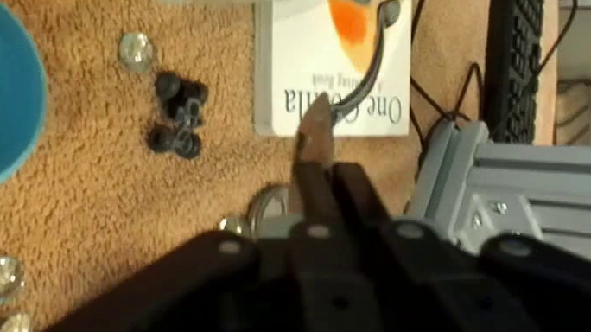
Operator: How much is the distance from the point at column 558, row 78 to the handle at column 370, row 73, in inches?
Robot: 92.0 in.
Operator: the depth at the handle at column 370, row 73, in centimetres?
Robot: 42.4 cm.
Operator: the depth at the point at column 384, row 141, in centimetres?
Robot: 46.5 cm.
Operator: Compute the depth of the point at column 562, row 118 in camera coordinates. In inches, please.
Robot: 89.0 in.
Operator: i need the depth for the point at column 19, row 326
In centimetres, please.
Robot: 23.2 cm.
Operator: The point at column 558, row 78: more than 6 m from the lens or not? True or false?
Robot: False.
